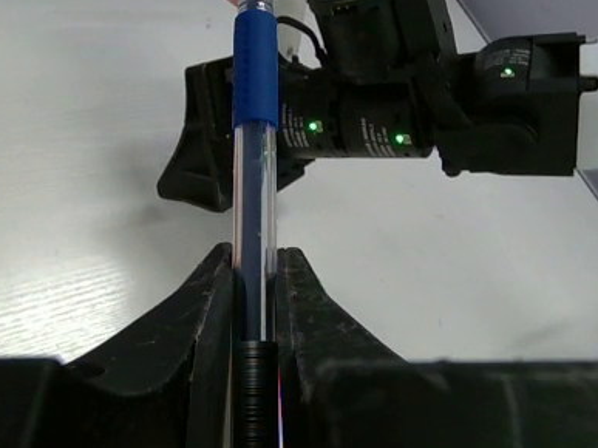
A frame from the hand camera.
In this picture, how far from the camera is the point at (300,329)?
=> 92 millimetres.
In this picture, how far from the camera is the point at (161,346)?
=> 85 millimetres.
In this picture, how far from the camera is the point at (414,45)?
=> 327 millimetres.
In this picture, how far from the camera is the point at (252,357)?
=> 114 millimetres.
